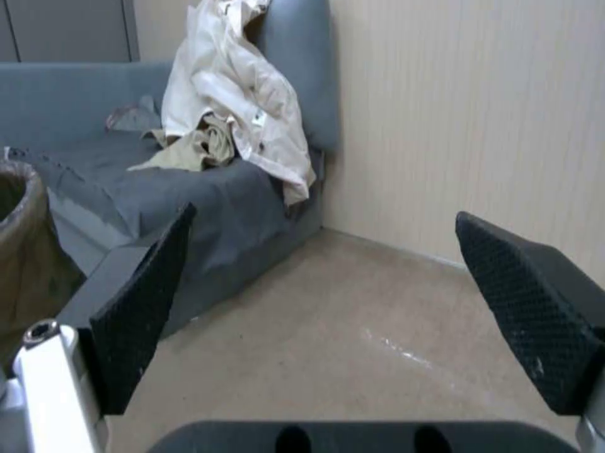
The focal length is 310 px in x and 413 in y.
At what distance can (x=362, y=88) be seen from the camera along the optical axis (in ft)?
3.42

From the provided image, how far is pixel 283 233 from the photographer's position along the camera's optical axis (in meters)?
0.97

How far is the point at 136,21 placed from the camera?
5.790 feet

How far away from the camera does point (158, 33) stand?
166.7 cm

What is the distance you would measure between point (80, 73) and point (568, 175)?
6.401 ft

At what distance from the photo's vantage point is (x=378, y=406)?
591mm

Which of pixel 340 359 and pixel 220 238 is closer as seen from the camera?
pixel 340 359

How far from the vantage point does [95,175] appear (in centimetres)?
81.9

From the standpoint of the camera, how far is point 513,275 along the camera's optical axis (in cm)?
9.9

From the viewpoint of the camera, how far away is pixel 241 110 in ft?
3.02

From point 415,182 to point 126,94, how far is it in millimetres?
1507

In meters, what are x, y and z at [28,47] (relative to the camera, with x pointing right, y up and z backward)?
(-1.302, 0.642, -1.447)

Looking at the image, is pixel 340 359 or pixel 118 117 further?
pixel 118 117

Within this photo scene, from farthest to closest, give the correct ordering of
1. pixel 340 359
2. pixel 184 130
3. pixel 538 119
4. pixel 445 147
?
pixel 184 130
pixel 445 147
pixel 538 119
pixel 340 359

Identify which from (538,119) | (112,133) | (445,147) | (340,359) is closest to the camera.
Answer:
(340,359)

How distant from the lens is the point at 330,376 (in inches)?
25.79

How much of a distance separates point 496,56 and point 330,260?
648 mm

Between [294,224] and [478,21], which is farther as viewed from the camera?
[294,224]

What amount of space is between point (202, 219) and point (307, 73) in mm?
510

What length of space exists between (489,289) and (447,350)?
66.7cm

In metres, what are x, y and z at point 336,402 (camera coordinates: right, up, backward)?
(0.066, -0.258, -0.603)

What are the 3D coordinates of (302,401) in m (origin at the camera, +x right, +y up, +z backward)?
(-0.001, -0.259, -0.609)

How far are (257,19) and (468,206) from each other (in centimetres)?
82.4
